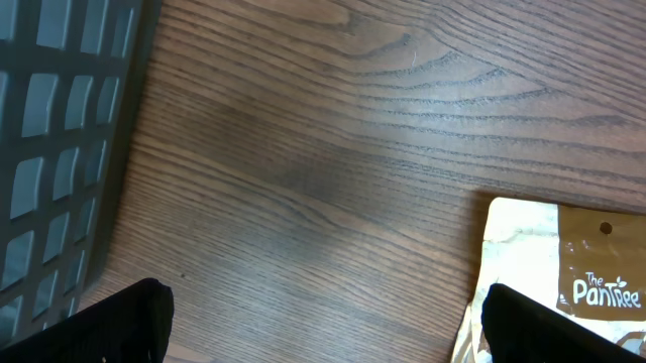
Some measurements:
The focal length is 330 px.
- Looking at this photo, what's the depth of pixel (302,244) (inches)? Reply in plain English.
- Relative to the camera, pixel (302,244) sits at a depth of 9.6 inches.
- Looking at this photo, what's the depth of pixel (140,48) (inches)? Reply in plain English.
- Relative to the camera, pixel (140,48) sits at a depth of 8.0 inches.
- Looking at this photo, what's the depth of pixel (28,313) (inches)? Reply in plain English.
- Relative to the camera, pixel (28,313) sits at a depth of 6.7 inches.
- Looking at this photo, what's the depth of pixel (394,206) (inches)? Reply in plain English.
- Relative to the camera, pixel (394,206) sits at a depth of 9.2 inches.
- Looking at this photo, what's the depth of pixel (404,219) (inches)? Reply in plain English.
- Relative to the camera, pixel (404,219) sits at a depth of 9.2 inches.
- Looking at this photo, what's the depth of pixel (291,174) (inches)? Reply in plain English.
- Relative to the camera, pixel (291,174) sits at a depth of 9.1 inches.
